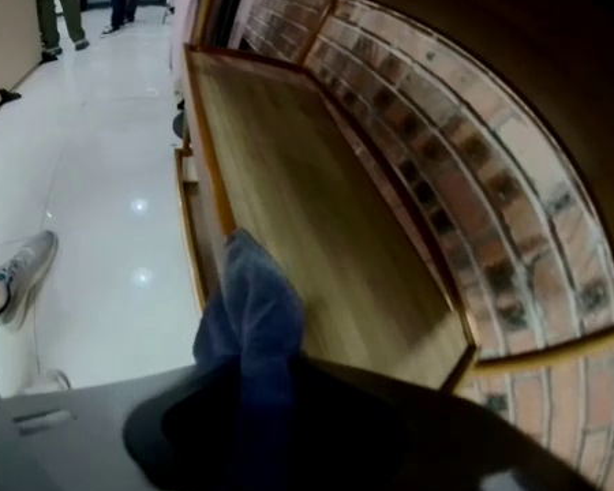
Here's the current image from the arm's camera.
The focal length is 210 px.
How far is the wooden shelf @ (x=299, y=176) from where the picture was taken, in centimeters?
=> 23.2 cm
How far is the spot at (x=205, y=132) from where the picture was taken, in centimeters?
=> 17.7 cm
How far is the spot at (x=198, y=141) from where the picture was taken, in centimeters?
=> 17.0 cm
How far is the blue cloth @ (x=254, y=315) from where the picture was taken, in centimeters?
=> 10.0 cm
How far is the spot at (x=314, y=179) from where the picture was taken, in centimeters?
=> 24.6 cm
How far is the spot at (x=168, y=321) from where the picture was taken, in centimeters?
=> 42.8 cm
